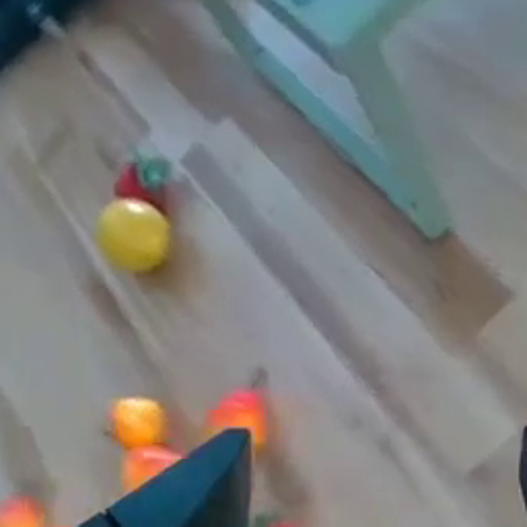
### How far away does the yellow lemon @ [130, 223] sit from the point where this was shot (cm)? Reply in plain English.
Roughly 39.5 centimetres from the viewpoint.

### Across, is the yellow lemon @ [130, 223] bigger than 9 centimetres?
no

